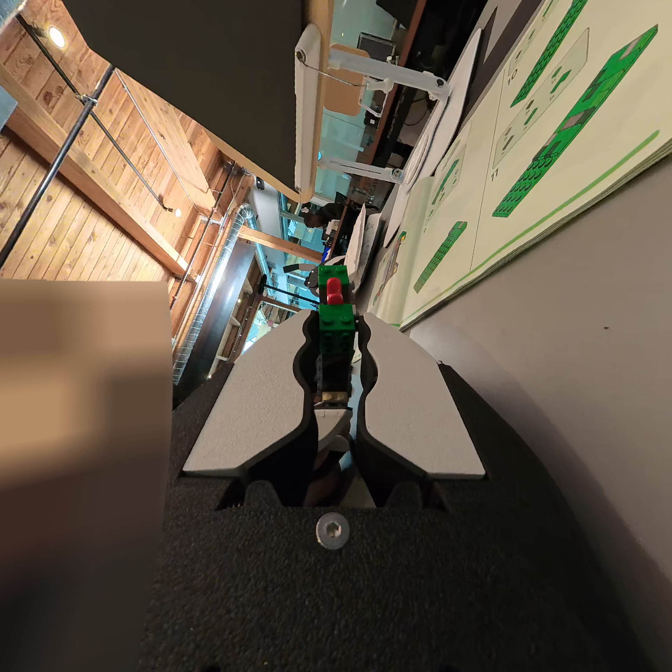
1. closer to camera: point 504,125 or point 653,135?
point 653,135
2. From the camera, how far is point 149,125?
3457mm
3. Taking 900mm as the threshold, is point 251,99 beyond it from the camera? True or false?
false
